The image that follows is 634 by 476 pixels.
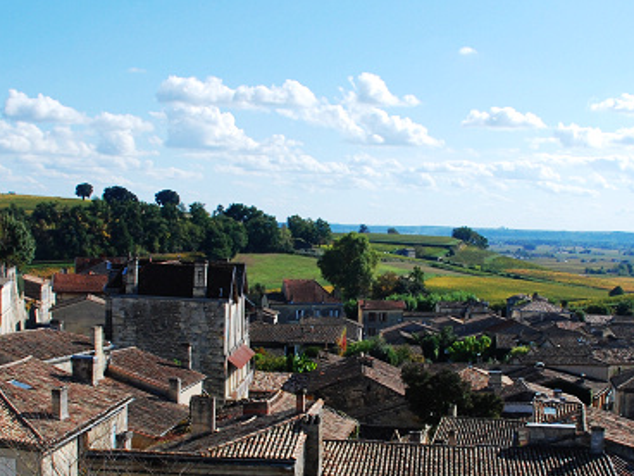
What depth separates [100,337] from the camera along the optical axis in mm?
40480

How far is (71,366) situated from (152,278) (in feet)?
69.0

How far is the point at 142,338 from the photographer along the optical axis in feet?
187

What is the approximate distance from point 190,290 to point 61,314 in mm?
18071

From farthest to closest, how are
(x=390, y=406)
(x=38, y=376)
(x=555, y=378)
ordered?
(x=555, y=378)
(x=390, y=406)
(x=38, y=376)

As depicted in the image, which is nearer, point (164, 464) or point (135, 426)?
point (164, 464)

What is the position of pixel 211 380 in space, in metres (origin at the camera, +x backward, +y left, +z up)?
(-55.55, 6.15, -8.31)

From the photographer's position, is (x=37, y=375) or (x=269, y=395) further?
(x=269, y=395)

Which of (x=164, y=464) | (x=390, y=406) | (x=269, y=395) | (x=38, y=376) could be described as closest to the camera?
(x=164, y=464)

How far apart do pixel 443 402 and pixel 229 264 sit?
18.2 meters

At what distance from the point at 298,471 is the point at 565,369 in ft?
167

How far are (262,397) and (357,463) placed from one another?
40.5 feet

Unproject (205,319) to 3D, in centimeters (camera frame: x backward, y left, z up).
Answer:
(-5629, 651, -485)

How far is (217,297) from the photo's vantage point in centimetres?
5672

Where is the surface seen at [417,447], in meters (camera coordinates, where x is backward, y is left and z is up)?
(-29.51, -3.17, -6.58)

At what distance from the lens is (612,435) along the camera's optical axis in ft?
128

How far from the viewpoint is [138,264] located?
191 feet

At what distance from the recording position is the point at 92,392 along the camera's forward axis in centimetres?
3359

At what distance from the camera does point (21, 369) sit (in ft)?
112

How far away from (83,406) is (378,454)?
987 cm

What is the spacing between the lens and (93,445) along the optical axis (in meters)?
30.2

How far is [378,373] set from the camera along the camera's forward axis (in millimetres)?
58708

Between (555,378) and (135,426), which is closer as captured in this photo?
(135,426)
